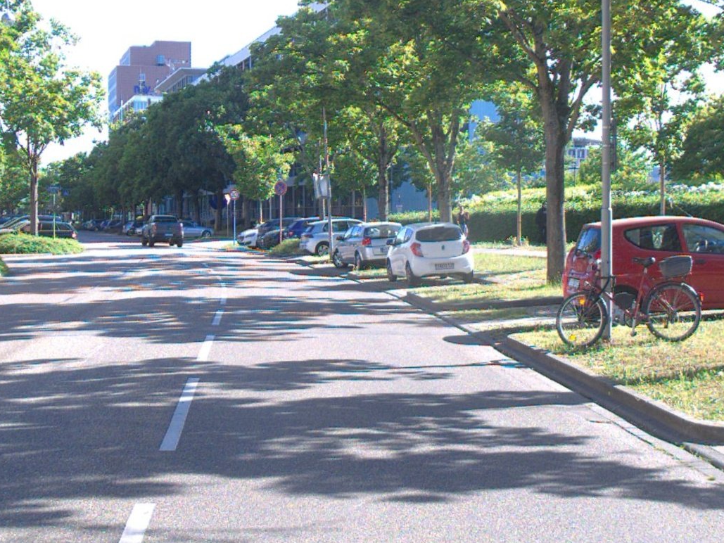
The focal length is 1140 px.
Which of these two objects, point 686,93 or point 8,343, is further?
point 686,93

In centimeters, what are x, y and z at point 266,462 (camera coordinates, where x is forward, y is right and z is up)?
(740, -62, -118)

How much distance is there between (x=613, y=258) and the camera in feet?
44.9

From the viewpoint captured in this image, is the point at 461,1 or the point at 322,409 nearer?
the point at 322,409

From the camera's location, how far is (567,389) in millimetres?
11099

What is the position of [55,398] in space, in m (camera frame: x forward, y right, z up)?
(10.04, -2.73, -1.08)

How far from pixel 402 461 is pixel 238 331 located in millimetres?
8986

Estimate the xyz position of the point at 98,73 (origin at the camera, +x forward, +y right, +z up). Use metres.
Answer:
(54.77, -12.89, 9.24)

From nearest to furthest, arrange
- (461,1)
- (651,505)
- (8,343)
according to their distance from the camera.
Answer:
(651,505) → (8,343) → (461,1)

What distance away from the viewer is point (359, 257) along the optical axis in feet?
118

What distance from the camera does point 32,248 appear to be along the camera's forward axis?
53030mm

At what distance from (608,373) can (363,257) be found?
2466 cm

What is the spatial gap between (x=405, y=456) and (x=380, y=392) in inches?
118

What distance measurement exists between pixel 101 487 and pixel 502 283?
64.5 ft

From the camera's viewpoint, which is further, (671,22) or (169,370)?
(671,22)

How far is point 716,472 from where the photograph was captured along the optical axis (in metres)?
7.50

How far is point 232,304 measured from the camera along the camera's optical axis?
21472mm

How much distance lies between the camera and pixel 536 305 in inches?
799

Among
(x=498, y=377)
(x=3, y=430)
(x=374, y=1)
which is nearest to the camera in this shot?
(x=3, y=430)

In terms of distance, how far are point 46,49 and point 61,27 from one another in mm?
1301

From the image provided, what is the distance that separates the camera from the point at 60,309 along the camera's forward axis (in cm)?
2118

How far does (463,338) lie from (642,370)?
456 cm

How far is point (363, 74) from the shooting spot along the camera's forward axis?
102 feet
